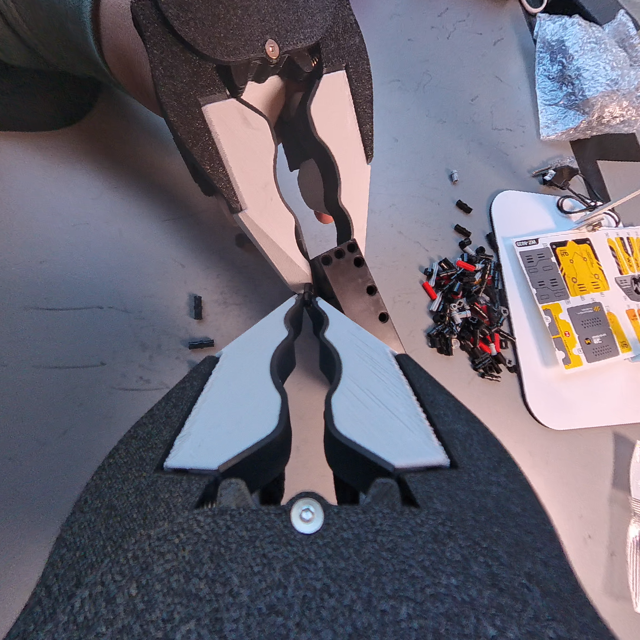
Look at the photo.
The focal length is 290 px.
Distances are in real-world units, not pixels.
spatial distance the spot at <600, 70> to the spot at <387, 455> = 46.8 centimeters
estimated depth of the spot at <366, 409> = 7.7 centimeters
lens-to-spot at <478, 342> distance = 24.1 centimeters
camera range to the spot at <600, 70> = 31.7 centimeters
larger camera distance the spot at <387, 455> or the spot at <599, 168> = the spot at <599, 168>
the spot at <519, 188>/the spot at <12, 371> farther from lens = the spot at <519, 188>
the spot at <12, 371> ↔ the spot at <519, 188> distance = 44.2 centimeters
